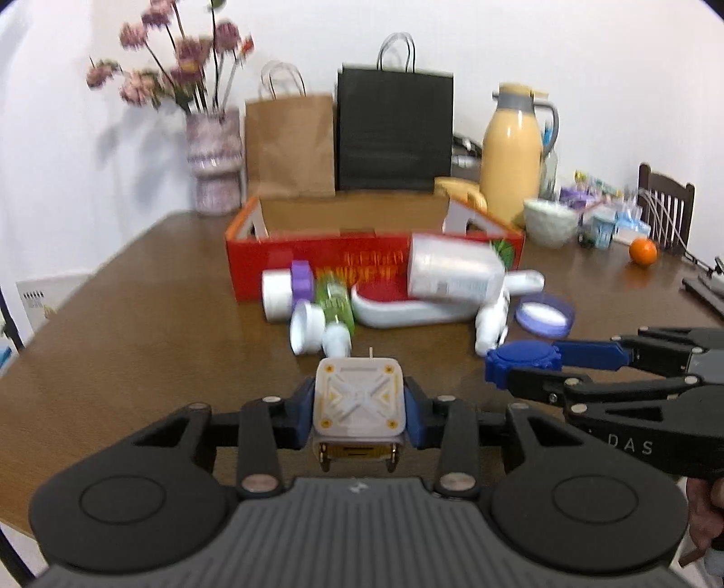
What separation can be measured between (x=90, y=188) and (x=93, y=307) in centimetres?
65.1

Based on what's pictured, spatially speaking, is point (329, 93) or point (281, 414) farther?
point (329, 93)

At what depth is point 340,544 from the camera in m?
0.043

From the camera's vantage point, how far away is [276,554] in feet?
0.131

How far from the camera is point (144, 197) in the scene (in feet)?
2.435

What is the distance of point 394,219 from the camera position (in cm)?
55.2

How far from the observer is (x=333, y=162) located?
708 millimetres

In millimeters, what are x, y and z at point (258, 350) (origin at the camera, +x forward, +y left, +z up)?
(276, 86, -41)

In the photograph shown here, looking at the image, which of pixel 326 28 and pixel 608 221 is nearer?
pixel 608 221

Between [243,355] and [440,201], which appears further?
[440,201]

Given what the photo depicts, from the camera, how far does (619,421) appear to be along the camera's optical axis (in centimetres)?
9.0

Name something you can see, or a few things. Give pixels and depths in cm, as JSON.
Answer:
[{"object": "white square plug adapter", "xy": [358, 398], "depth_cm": 12.8}, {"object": "orange", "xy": [643, 251], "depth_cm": 49.0}]

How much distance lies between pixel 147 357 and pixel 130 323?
76 mm

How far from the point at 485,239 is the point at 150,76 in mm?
683

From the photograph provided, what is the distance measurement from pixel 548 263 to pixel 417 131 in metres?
0.406

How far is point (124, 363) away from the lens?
0.246m

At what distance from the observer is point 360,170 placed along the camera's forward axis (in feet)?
2.293

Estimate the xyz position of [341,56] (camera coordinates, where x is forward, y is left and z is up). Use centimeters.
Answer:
(65.5, 4.4, 58.7)
